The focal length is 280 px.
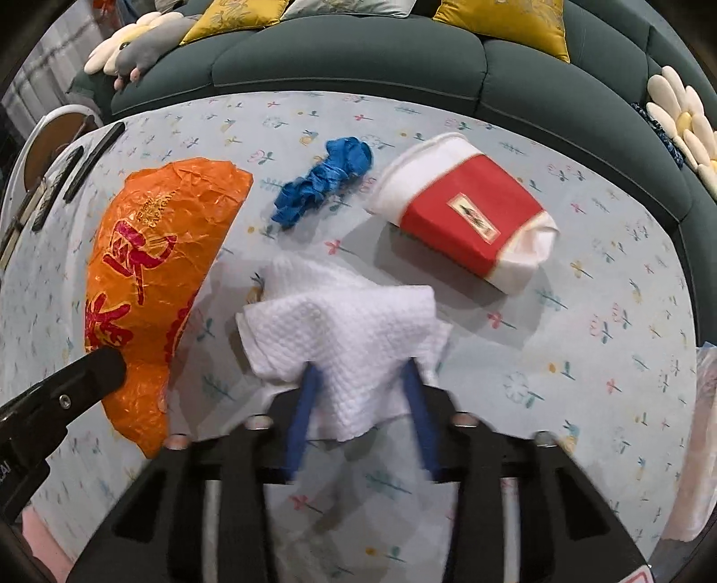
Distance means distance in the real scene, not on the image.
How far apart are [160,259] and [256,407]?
8.3 centimetres

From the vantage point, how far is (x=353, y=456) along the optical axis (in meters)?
0.116

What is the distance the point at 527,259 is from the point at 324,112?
21.1cm

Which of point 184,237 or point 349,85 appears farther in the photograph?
point 349,85

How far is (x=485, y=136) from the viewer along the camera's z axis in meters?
0.192

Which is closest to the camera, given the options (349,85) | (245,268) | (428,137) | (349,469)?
(349,469)

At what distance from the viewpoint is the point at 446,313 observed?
139mm

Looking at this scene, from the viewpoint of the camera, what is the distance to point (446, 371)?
12.9 cm

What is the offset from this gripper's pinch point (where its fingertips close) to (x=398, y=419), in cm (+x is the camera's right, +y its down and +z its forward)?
(1.7, 1.9, -0.7)

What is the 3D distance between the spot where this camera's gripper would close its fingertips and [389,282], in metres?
0.052

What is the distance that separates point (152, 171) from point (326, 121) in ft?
0.530

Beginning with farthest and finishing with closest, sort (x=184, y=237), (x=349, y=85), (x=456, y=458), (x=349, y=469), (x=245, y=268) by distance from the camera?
(x=349, y=85) → (x=245, y=268) → (x=349, y=469) → (x=184, y=237) → (x=456, y=458)

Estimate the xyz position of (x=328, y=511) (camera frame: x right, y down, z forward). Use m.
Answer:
(-0.016, 0.101, 0.106)

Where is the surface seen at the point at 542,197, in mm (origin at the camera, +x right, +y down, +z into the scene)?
(139, -80, 168)

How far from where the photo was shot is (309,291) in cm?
12.5

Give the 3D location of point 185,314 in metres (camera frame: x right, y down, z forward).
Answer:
(-0.076, 0.005, 0.103)

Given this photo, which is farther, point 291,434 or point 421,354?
point 421,354

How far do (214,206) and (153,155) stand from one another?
8.92 inches

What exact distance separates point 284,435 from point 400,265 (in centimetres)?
10.7

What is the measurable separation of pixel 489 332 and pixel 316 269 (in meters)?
0.095

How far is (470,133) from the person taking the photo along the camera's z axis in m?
0.193

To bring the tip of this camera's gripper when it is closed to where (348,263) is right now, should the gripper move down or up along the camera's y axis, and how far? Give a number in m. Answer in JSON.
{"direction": "up", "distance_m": 0.057}

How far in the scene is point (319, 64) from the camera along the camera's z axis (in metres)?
0.457

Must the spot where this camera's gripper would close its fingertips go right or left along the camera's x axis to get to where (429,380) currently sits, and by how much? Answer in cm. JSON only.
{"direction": "right", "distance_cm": 3.1}

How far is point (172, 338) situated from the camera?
10.2cm

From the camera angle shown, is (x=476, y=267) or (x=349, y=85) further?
(x=349, y=85)

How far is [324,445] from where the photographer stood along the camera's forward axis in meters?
0.119
